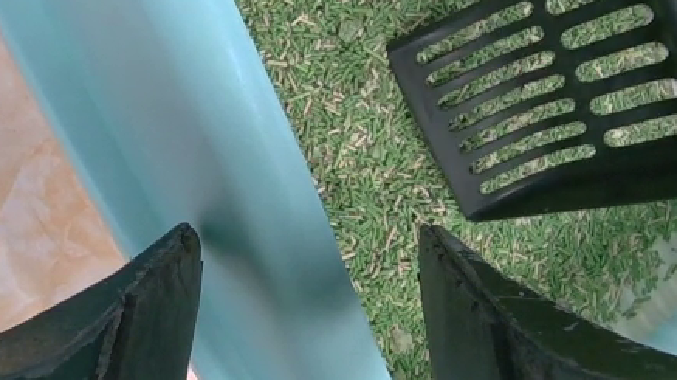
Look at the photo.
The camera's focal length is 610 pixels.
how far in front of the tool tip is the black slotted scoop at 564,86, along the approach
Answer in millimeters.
Estimated 102 mm.

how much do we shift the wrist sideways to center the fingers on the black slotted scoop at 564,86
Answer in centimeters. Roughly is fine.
10 cm right or so.

